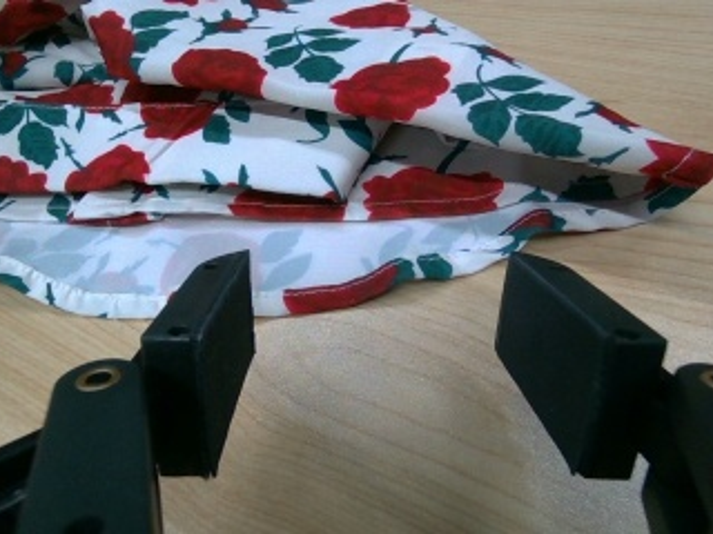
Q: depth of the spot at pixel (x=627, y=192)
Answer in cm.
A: 14.7
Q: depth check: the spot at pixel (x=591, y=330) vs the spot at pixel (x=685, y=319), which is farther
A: spot at pixel (x=685, y=319)
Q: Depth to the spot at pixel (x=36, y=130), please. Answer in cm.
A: 17.0
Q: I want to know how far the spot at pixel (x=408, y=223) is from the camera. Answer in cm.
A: 14.5
